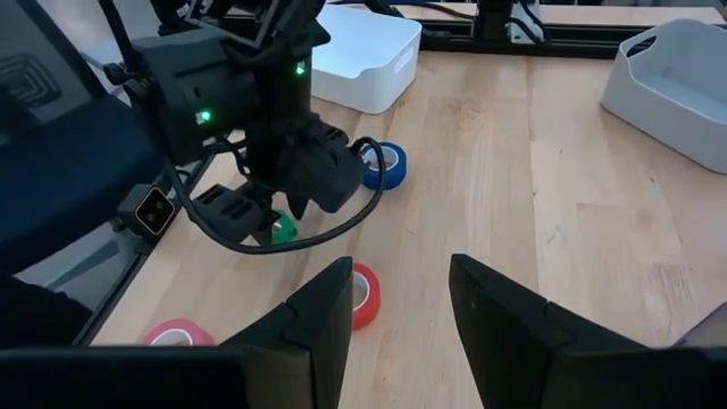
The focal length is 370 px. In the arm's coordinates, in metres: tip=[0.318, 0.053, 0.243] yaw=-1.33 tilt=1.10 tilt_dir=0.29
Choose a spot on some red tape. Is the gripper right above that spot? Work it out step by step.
Red tape: pixel (365, 277)
Where the gripper would land: below the picture
Gap right in the picture ≈ -0.030 m
Gap up in the picture ≈ 0.127 m
Picture right, in the arm's axes = (cos(yaw), sin(yaw)) = (cos(-1.33), sin(-1.33)) = (0.238, -0.971)
Picture up, in the arm's axes = (-sin(yaw), cos(yaw)) = (0.971, 0.238)
Move = gap right × picture right + gap up × picture up = -0.030 × (0.238, -0.971) + 0.127 × (0.971, 0.238) = (0.116, 0.059) m
New position = tip + move = (0.318, 0.053) + (0.116, 0.059) = (0.434, 0.112) m
Distance to move = √(0.116² + 0.059²) = 0.130 m
Lined up (within 0.02 m)? 0.130 ≥ 0.02, so no
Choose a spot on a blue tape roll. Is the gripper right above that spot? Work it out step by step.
Blue tape roll: pixel (394, 155)
Where the gripper would land: below the picture
Gap right in the picture ≈ 0.007 m
Gap up in the picture ≈ 0.291 m
Picture right, in the arm's axes = (cos(yaw), sin(yaw)) = (cos(-1.33), sin(-1.33)) = (0.238, -0.971)
Picture up, in the arm's axes = (-sin(yaw), cos(yaw)) = (0.971, 0.238)
Move = gap right × picture right + gap up × picture up = 0.007 × (0.238, -0.971) + 0.291 × (0.971, 0.238) = (0.284, 0.062) m
New position = tip + move = (0.318, 0.053) + (0.284, 0.062) = (0.602, 0.115) m
Distance to move = √(0.284² + 0.062²) = 0.291 m
Lined up (within 0.02 m)? 0.291 ≥ 0.02, so no
